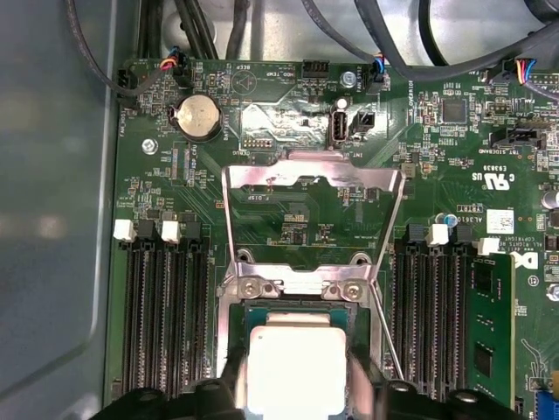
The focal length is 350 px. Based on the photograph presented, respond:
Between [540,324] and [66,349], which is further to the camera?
[540,324]

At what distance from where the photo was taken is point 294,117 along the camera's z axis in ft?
0.547

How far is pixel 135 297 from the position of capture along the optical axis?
6.29 inches

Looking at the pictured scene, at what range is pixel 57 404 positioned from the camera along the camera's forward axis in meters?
0.131

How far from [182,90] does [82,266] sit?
3.63 inches

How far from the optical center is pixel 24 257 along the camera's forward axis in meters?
0.111

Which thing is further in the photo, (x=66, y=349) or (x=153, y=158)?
(x=153, y=158)

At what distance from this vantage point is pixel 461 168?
165 mm

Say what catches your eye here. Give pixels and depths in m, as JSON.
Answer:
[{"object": "green motherboard", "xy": [175, 175], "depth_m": 0.165}, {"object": "memory stick", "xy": [489, 323], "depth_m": 0.141}, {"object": "cpu", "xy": [297, 368], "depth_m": 0.146}]

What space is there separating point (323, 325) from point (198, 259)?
0.064 meters

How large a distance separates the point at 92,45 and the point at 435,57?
6.32 inches

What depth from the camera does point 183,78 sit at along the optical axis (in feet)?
0.523

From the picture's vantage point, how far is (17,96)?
105 mm

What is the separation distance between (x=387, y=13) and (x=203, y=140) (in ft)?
0.392

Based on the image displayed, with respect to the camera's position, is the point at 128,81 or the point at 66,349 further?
the point at 128,81

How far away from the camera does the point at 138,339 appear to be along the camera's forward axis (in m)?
0.159

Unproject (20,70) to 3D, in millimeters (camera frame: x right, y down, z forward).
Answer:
(-79, -44, 105)

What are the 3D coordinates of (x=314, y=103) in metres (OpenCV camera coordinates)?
(0.017, -0.053, 0.167)
